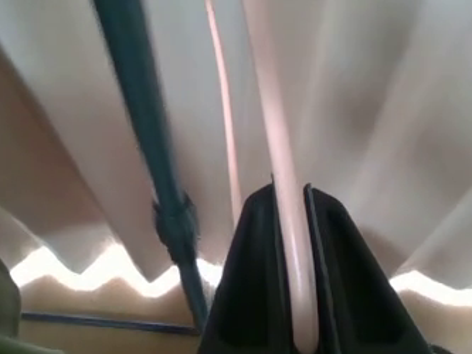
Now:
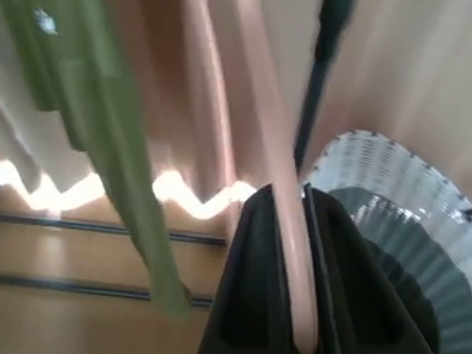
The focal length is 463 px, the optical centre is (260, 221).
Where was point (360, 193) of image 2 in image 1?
hidden
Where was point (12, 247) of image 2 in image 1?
out of view
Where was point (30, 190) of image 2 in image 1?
out of view
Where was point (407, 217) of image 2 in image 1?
hidden
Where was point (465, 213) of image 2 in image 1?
hidden
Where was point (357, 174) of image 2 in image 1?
hidden
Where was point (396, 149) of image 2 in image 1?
hidden
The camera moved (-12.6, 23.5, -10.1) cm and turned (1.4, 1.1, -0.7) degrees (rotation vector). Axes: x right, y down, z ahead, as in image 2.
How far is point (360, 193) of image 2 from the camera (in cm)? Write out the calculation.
Same point in image 1: hidden, so can't triangulate
Depth ≈ 99.9 cm
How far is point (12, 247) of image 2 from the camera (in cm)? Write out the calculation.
Same point in image 1: out of view, so can't triangulate
Depth ≈ 109.2 cm
